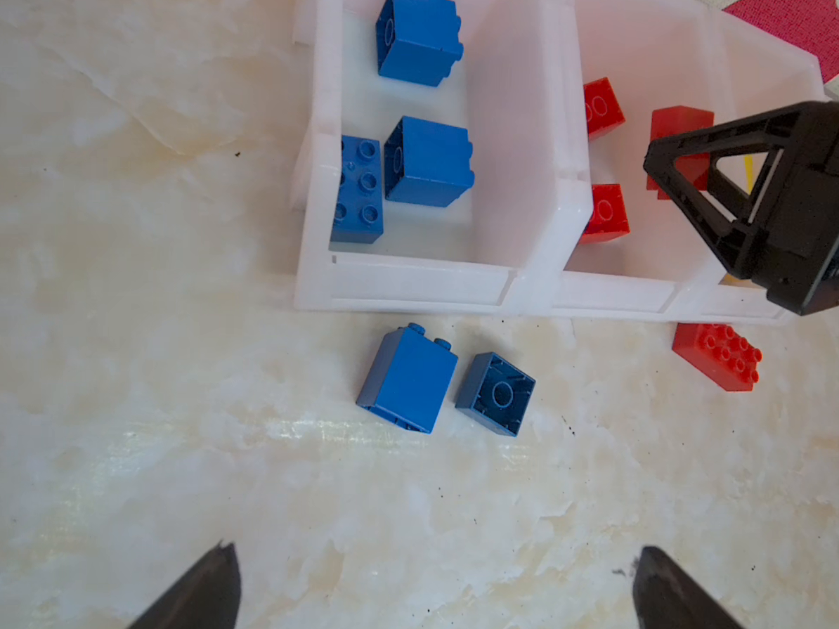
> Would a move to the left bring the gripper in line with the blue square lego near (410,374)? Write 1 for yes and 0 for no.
1
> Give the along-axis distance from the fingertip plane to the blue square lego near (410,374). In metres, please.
0.121 m
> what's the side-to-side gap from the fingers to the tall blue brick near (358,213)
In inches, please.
left by 1.5 in
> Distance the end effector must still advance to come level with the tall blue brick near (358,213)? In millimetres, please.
165 mm
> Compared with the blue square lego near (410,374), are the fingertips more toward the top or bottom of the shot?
bottom
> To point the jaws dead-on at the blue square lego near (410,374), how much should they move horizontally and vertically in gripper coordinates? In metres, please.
left by 0.013 m and down by 0.041 m
